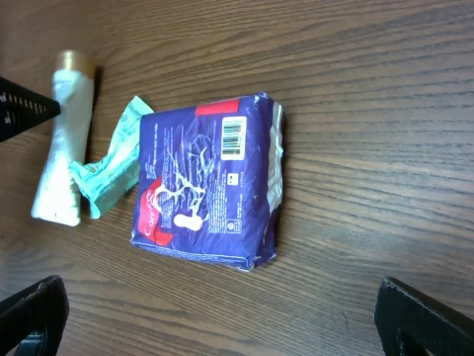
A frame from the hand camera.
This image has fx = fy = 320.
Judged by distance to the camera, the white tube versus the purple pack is farther.
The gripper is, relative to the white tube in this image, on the right.
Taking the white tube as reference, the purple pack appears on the right side in the photo.
